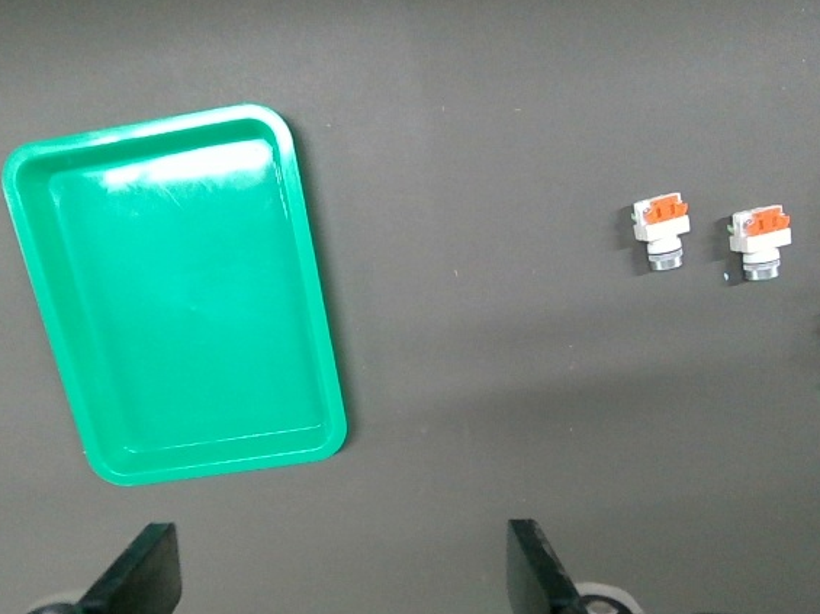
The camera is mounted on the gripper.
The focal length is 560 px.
To get the tool pointing straight at the green tray at (173, 296), which way do I go and by how much (centimetres)? Roughly is fine. Write numbers in words.
left by nineteen centimetres, then up by eight centimetres
To get the tool pointing straight at the white switches at (662, 232), which way do I go and by how much (centimetres)? Roughly is fine. Write numbers in words.
right by twenty-five centimetres, then up by thirteen centimetres
How far ahead of the fingertips is the white switches at (662, 232), measured along the gripper's pointing direction (centimetres)? Roughly is fine. Write numbers in words.
thirty-three centimetres
How far in front of the end effector tip, along its axis, is the green tray at (173, 296) (centimetres)? Roughly is fine. Write numbers in words.
thirty-nine centimetres
